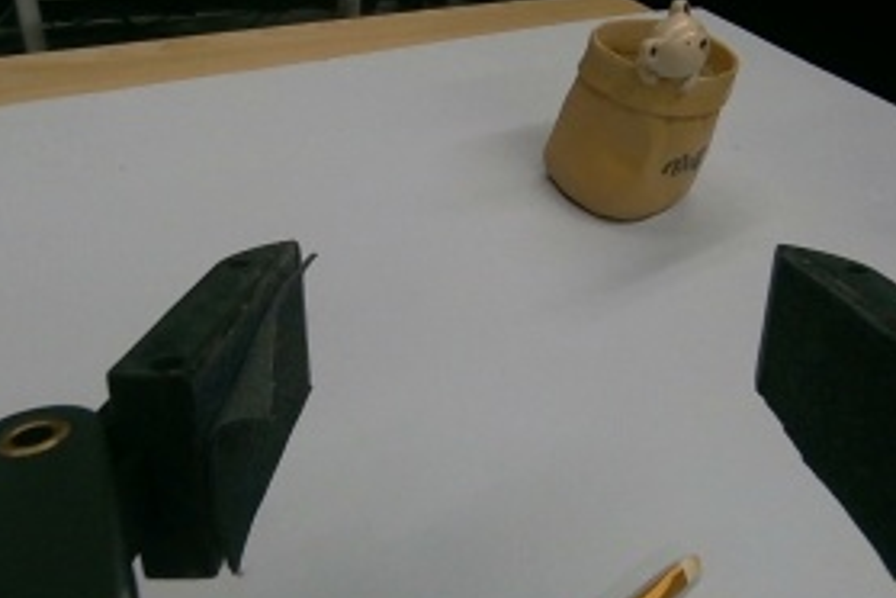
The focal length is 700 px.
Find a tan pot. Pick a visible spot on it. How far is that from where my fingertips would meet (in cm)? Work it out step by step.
Where the fingertips would meet: pixel (525, 304), depth ≈ 11.4 cm
Tan pot: pixel (627, 143), depth ≈ 32.6 cm
Ahead = object depth - fingertip depth = 32.6 - 11.4 = 21.2 cm
Right of the fingertips ≈ 6.6 cm
Down from the fingertips ≈ -6.1 cm
Total distance = √(ahead² + right² + down²) = √(21.2² + 6.6² + (-6.1)²) = 23.0 cm
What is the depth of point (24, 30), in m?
1.41
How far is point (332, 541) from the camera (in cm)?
20.2
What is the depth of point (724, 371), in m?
0.28
